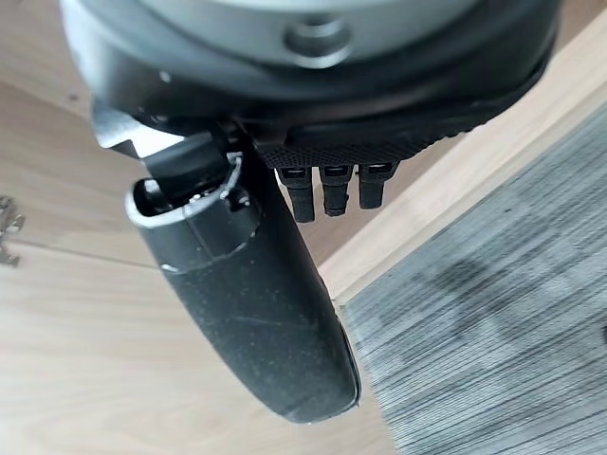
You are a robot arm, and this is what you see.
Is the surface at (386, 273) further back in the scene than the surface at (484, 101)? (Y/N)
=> Y.
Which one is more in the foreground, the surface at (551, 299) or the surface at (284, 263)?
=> surface at (284, 263)
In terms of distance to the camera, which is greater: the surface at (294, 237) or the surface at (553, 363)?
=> surface at (553, 363)
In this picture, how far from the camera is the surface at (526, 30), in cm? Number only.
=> 4.7
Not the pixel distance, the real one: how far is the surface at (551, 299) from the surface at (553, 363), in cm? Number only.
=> 11.0
